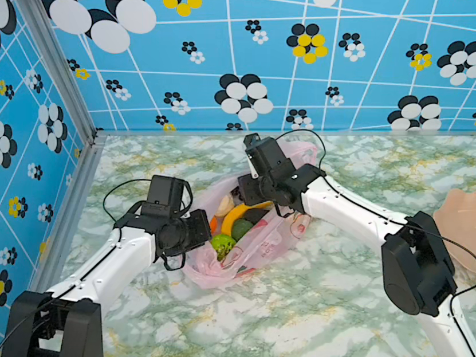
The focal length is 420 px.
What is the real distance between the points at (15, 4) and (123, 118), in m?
0.40
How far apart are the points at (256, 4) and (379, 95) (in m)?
0.43
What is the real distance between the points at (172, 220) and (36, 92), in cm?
52.8
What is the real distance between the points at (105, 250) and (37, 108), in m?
0.62
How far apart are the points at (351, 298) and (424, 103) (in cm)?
60.7
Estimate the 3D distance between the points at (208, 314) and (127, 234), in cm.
36.0
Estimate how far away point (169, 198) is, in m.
0.72
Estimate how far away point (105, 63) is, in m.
1.08
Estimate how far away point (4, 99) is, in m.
0.89
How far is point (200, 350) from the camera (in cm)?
84.7
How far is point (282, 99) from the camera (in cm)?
118.9
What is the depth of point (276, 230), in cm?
91.4
